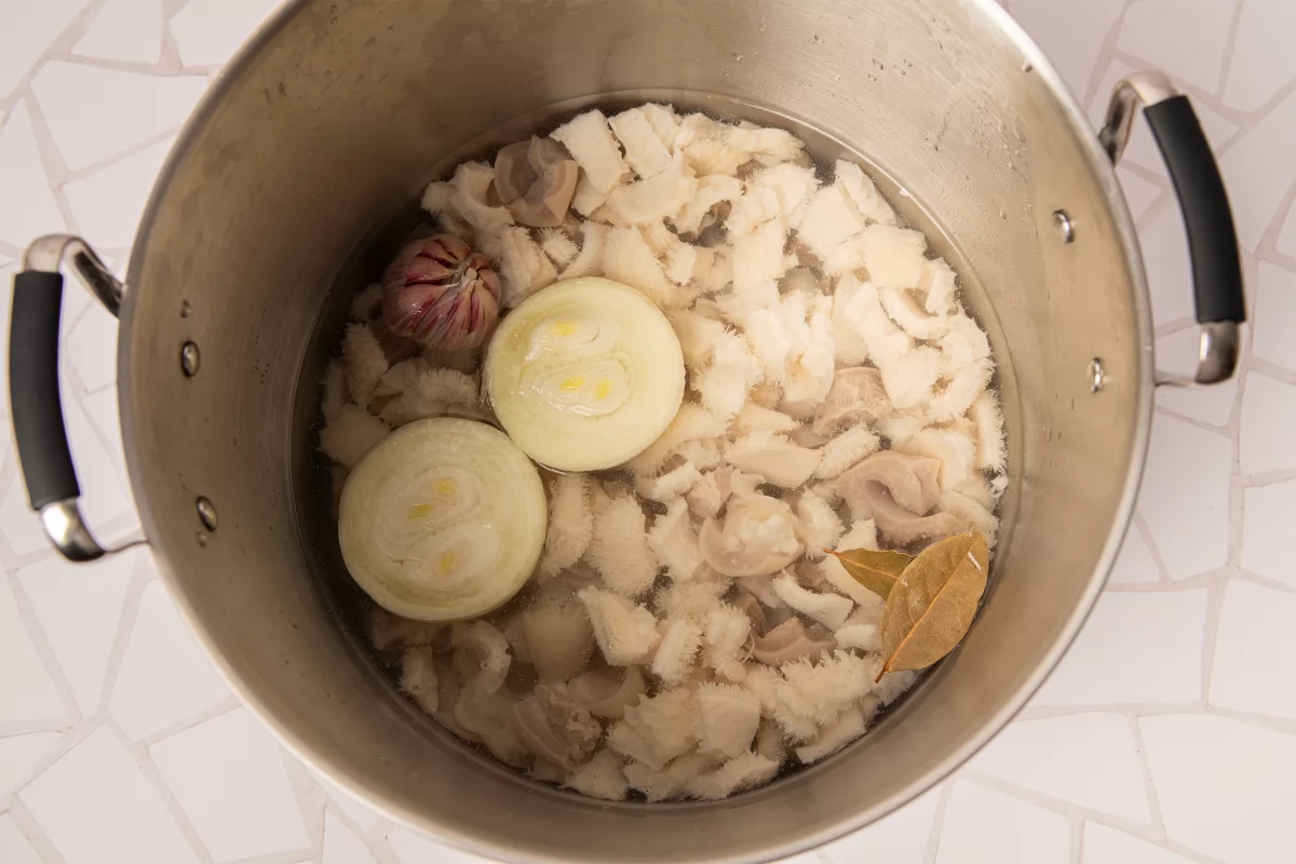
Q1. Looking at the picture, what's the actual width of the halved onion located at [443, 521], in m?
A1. Approximately 0.080 meters

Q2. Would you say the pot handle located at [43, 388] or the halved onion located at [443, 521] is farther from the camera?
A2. The halved onion

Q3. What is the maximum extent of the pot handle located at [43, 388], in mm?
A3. Approximately 98 millimeters

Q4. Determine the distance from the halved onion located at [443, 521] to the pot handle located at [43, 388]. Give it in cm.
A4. Approximately 15.9 centimeters

